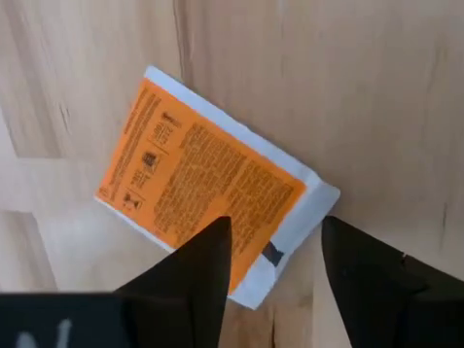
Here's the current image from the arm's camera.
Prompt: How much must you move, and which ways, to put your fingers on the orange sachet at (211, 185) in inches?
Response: 1.0 inches to the left; 0.5 inches up; 0.6 inches forward.

